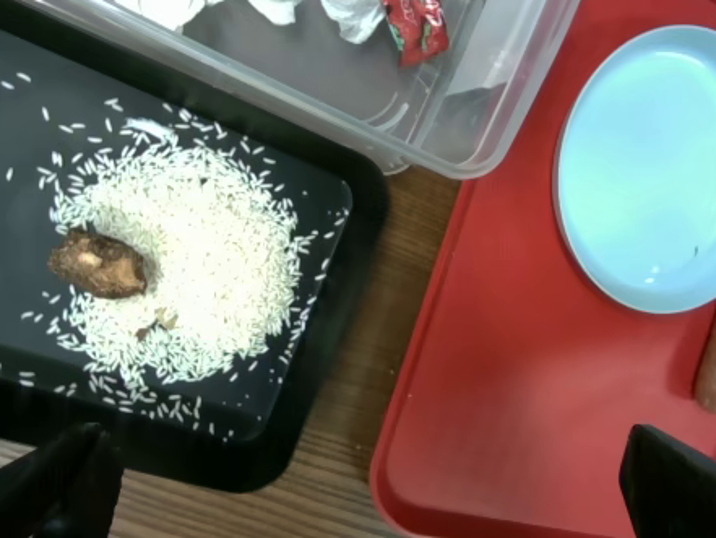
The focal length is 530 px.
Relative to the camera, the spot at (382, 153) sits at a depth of 29.0 cm.
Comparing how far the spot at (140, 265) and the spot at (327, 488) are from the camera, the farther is the spot at (327, 488).
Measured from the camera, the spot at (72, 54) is 25.7 cm away.
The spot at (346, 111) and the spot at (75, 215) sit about 15.2 cm from each other.
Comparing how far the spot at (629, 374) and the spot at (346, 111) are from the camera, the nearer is the spot at (346, 111).
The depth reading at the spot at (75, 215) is 27.0 cm.
